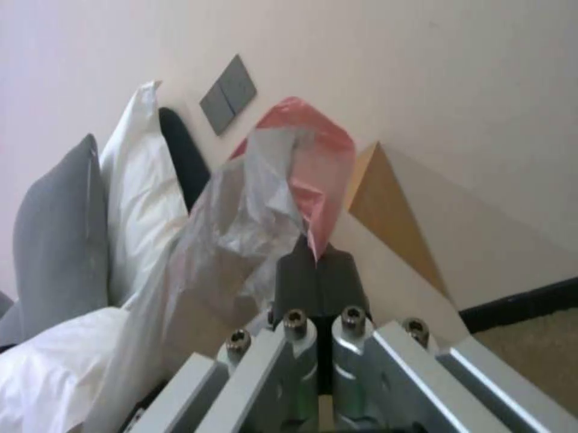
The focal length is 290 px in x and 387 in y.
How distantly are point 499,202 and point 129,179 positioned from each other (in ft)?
2.997

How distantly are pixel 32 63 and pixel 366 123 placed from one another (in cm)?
123.2

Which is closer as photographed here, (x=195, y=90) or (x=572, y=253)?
(x=572, y=253)

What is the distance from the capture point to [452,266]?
0.719m

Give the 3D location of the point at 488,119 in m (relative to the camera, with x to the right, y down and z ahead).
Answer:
(0.405, -0.149, 0.588)

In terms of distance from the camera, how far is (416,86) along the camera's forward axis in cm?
62.2

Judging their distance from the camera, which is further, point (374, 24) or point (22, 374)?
point (374, 24)

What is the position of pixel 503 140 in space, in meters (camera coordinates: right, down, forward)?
(0.436, -0.118, 0.590)

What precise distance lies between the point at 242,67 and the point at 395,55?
384 mm

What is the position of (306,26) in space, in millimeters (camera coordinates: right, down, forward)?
(38, -332, 675)

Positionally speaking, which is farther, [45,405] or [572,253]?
[572,253]

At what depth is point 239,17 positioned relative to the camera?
0.731 meters

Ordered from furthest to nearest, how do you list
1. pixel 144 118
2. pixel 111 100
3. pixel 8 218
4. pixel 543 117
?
pixel 8 218 > pixel 111 100 > pixel 144 118 > pixel 543 117

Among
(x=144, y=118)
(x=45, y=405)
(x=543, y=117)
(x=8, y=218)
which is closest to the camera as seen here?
(x=45, y=405)

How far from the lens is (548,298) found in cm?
64.4

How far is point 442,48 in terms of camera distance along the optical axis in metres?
0.582

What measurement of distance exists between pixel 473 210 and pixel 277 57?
0.535m

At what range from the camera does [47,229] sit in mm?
673

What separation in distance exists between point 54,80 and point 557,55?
146.1 centimetres

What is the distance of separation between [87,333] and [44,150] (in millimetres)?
1116

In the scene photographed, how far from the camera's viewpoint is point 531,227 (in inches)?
24.41

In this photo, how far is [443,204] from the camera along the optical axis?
2.223 feet

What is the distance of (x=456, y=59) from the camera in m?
0.578
